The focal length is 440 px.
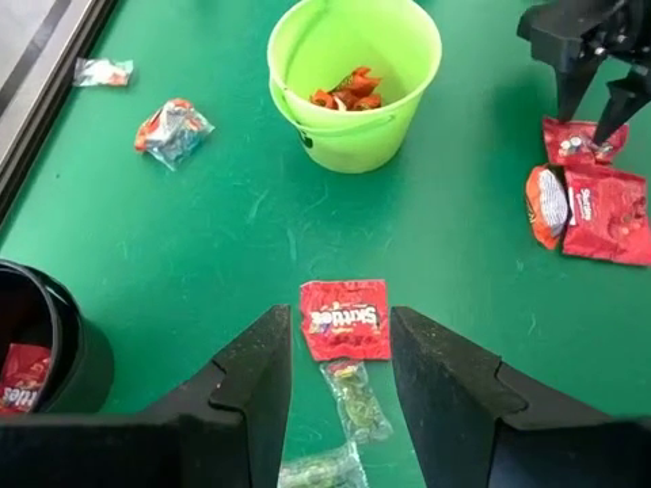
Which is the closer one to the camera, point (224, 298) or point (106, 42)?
point (224, 298)

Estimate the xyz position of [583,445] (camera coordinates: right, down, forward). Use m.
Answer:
(0.026, 0.020, 0.045)

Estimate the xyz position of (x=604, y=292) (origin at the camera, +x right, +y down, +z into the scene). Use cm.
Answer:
(24.8, 4.3, 40.1)

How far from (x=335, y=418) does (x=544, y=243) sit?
0.25 m

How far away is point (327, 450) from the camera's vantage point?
0.36m

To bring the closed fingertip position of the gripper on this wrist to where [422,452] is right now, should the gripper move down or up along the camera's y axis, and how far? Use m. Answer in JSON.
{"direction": "down", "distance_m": 0.021}

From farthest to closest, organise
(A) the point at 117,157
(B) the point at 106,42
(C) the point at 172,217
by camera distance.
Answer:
(B) the point at 106,42 > (A) the point at 117,157 > (C) the point at 172,217

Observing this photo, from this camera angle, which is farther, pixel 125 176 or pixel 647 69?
pixel 125 176

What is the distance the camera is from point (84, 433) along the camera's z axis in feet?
0.11

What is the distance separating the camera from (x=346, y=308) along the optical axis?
0.40 metres

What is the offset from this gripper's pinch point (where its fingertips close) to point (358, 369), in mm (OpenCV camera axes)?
(24, 88, 270)

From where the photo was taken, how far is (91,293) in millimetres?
422

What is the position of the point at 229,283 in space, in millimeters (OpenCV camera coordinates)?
(-93, 39, 420)

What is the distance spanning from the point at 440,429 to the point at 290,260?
35.3 centimetres

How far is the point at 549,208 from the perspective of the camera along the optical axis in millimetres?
416

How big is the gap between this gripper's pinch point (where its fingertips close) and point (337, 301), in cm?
29.4

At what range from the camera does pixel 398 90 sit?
0.47 m

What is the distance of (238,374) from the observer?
0.07 m

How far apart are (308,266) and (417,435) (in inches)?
13.27

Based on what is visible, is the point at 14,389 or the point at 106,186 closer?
the point at 14,389

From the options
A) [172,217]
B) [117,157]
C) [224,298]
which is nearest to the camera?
[224,298]

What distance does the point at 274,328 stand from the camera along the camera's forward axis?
0.09 meters

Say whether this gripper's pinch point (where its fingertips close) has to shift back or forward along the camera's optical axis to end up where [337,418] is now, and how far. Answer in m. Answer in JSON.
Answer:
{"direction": "forward", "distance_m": 0.259}

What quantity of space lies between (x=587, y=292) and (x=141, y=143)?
0.46 m

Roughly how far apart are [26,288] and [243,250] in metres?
0.19

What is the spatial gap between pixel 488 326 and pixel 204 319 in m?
0.26

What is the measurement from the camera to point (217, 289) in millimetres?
418
